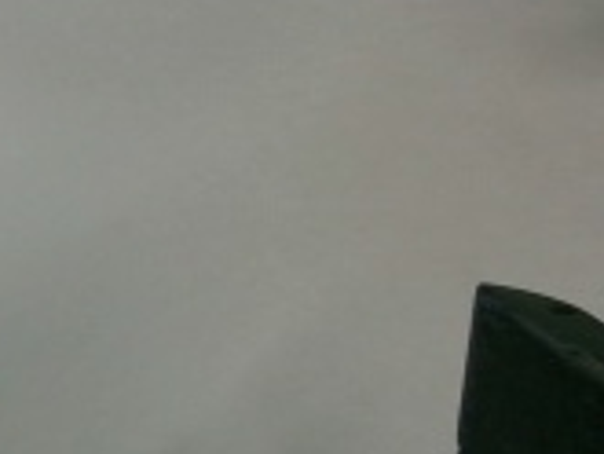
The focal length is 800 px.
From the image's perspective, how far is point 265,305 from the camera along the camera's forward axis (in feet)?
0.56

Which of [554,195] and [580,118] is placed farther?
[580,118]

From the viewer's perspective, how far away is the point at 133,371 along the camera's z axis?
15.4cm

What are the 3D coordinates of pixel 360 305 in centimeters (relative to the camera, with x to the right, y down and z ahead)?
(1.2, 1.7, 17.5)

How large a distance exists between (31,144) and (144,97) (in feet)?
0.11

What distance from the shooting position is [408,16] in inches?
9.92

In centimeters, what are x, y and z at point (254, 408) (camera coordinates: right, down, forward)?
(-0.9, 3.5, 15.3)

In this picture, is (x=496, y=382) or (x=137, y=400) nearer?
(x=496, y=382)

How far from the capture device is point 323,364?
163mm

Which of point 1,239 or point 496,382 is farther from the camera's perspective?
point 1,239

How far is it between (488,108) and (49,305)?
0.427 feet

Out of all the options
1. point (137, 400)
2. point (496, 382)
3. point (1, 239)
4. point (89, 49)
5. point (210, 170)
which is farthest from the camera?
point (89, 49)

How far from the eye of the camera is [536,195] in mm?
207

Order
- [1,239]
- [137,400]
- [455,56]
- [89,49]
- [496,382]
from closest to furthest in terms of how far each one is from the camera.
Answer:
[496,382] → [137,400] → [1,239] → [89,49] → [455,56]

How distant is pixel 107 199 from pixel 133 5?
81mm

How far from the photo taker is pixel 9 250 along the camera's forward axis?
0.555 feet

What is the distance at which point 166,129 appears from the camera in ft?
0.67

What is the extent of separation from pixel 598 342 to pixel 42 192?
0.13 metres

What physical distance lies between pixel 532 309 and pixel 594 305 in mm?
97

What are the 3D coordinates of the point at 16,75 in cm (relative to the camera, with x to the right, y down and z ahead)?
(-7.8, -4.2, 20.9)

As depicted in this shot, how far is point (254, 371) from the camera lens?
15.9cm

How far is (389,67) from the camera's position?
234 millimetres

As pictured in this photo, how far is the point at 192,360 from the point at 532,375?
0.273ft
